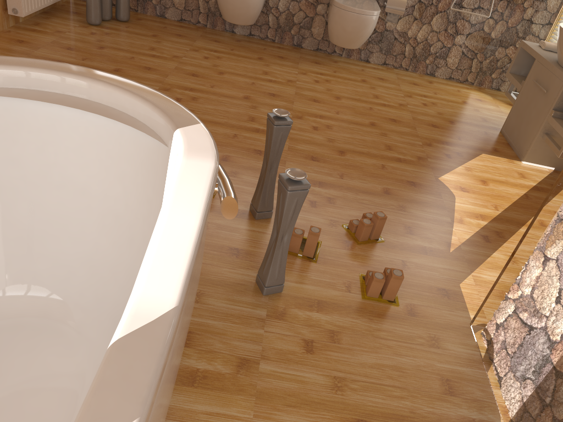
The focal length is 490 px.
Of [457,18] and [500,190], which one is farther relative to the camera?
[457,18]

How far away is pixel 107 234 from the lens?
54.4 inches

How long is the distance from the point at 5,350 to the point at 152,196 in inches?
22.6

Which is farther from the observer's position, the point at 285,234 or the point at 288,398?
the point at 285,234

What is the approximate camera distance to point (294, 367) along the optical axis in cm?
149

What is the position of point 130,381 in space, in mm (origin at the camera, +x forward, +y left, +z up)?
(682, 211, -239)

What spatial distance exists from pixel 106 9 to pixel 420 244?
3062mm

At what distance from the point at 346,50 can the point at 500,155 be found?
171 cm

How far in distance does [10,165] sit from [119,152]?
31 cm

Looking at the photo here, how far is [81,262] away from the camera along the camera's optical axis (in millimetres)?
1416

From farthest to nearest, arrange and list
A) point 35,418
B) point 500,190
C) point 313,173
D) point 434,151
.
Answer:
point 434,151 > point 500,190 > point 313,173 > point 35,418

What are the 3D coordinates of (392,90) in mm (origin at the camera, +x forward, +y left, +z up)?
(3786, -865, 933)

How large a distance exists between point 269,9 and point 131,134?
126 inches

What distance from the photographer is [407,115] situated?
3419 mm

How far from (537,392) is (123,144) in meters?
1.30

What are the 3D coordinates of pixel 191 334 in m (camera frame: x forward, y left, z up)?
(1.51, 0.28, -0.38)

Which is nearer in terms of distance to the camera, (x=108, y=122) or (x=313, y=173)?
(x=108, y=122)

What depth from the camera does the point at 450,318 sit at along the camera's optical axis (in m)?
1.80

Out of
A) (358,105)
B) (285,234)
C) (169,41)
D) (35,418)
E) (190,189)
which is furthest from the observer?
(169,41)

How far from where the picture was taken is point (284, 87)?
11.1ft

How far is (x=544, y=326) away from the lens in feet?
4.47

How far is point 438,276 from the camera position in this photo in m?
1.99

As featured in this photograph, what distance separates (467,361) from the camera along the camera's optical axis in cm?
164
